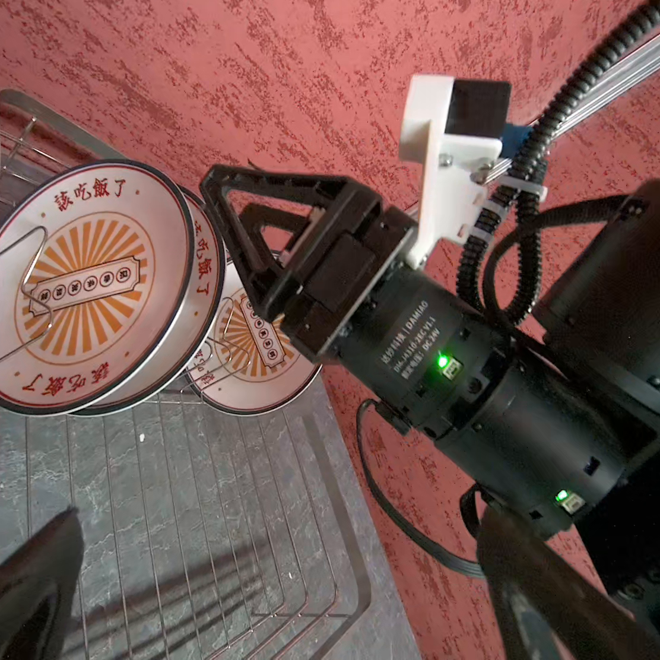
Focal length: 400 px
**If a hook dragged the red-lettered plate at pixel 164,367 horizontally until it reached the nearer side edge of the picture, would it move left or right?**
Left.

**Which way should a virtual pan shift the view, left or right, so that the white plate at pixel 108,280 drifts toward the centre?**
Left.

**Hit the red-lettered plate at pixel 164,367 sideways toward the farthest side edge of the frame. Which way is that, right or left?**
Right.

